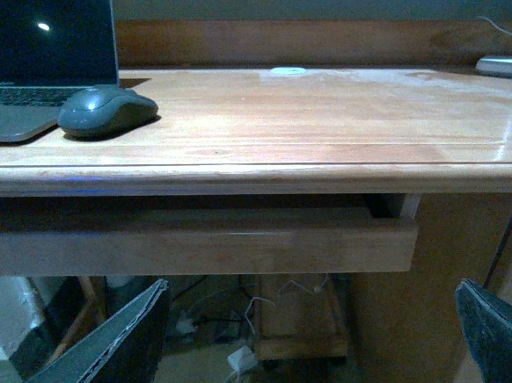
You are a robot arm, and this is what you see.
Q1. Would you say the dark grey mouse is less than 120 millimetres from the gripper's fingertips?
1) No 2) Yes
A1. 1) No

